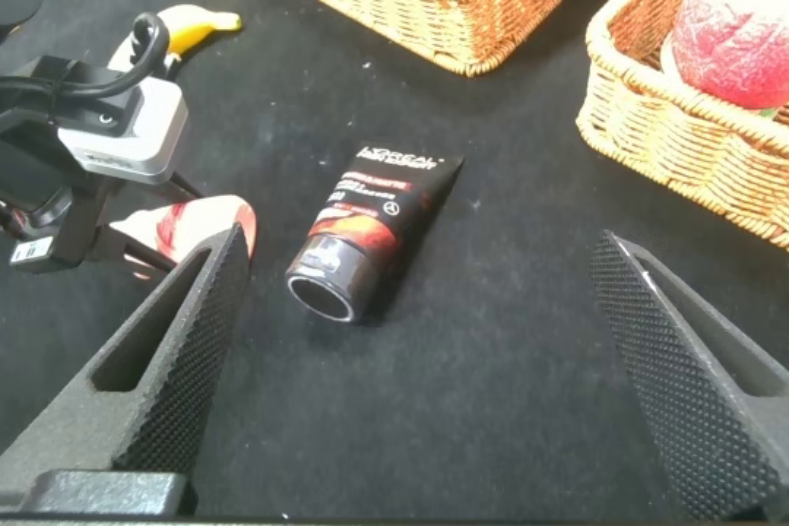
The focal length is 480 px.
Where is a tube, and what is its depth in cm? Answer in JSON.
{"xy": [395, 183], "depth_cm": 28.8}
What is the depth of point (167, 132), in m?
0.205
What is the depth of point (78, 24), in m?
0.515
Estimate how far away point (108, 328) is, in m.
0.334
